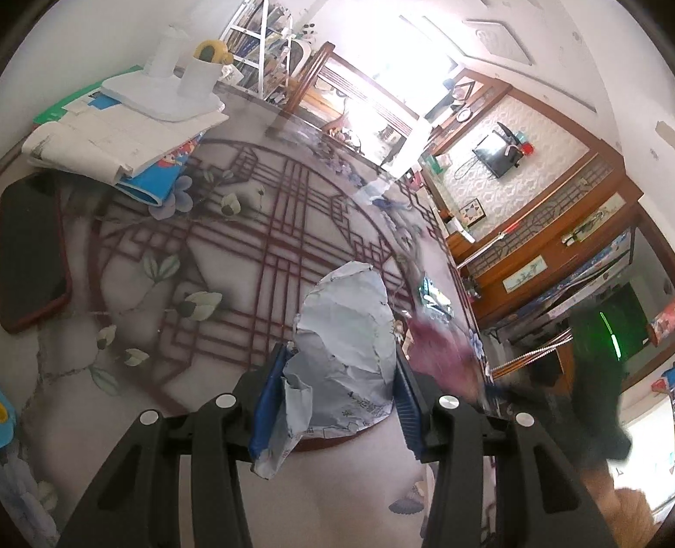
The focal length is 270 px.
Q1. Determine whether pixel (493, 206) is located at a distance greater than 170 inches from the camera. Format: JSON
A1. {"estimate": false}

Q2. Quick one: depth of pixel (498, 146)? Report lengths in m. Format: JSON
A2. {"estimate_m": 2.634}

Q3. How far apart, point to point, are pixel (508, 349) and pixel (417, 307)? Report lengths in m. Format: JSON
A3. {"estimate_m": 3.079}

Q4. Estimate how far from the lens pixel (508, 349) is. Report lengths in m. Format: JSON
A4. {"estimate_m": 2.646}

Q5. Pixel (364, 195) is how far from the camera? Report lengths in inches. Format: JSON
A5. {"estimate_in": 20.4}

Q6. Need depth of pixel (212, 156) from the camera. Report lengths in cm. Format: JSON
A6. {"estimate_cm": 31.0}

